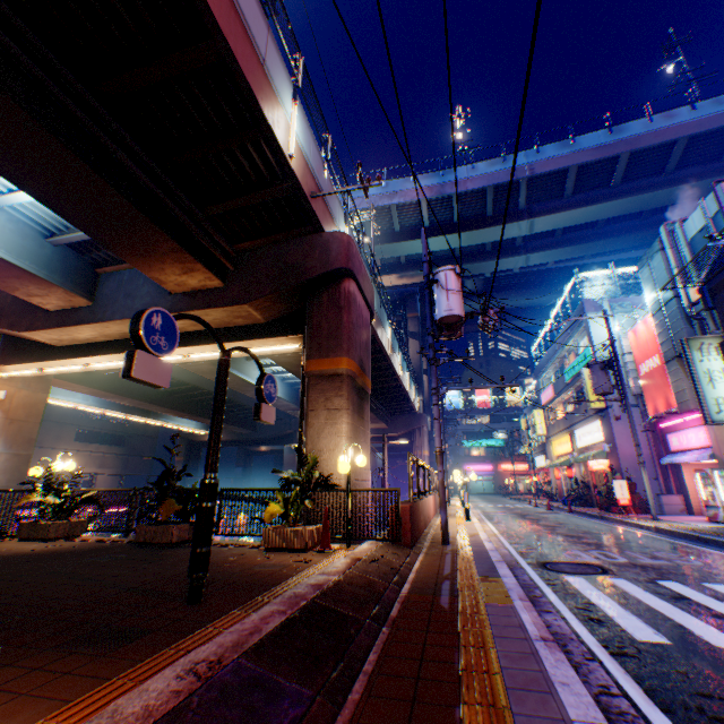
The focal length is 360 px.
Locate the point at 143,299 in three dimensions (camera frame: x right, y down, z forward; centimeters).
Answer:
(-771, -221, 1274)

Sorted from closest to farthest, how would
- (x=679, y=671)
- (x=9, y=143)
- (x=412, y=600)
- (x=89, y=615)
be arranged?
1. (x=679, y=671)
2. (x=89, y=615)
3. (x=412, y=600)
4. (x=9, y=143)

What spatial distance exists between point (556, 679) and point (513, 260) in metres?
38.9

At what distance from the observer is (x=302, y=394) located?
11742 mm

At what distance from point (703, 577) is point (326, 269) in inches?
441

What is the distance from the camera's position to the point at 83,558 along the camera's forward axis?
6926 millimetres

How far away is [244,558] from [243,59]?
9.85m

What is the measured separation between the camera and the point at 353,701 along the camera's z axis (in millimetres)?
2613

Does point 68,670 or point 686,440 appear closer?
point 68,670

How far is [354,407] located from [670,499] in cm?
1876

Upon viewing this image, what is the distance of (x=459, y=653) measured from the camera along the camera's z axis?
11.0 feet

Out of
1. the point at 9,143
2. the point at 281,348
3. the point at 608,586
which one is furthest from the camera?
the point at 281,348

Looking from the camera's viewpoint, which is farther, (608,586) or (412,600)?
(608,586)

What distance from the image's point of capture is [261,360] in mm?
24281

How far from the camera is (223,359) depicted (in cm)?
523

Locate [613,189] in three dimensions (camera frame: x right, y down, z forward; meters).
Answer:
(20.52, -14.07, 29.52)

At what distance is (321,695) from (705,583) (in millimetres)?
7699

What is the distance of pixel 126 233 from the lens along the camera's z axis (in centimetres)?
962

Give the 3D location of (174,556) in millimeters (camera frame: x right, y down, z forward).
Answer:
(-3675, 3808, 7105)

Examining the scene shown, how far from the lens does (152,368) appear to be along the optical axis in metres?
3.88

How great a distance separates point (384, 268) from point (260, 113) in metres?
32.5

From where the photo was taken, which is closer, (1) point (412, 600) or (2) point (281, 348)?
(1) point (412, 600)

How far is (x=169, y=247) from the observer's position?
33.4 ft
